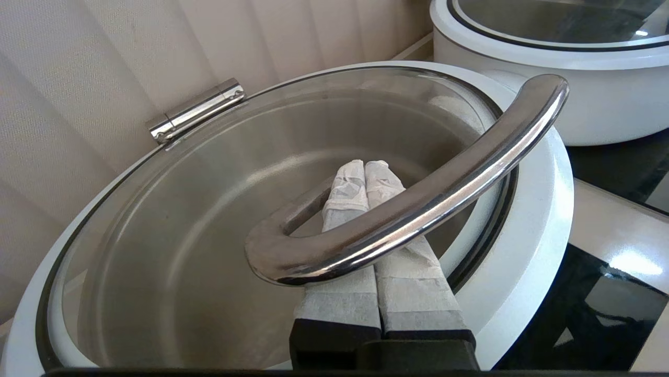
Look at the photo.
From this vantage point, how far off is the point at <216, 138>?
Maybe 0.335 meters.
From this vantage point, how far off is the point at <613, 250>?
Maybe 0.330 meters.
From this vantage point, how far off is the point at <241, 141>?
Maybe 0.349 meters.
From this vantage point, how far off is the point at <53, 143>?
Maybe 0.311 meters.
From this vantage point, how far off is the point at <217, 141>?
Maybe 0.337 meters.
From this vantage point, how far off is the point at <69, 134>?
Maybe 0.314 meters.
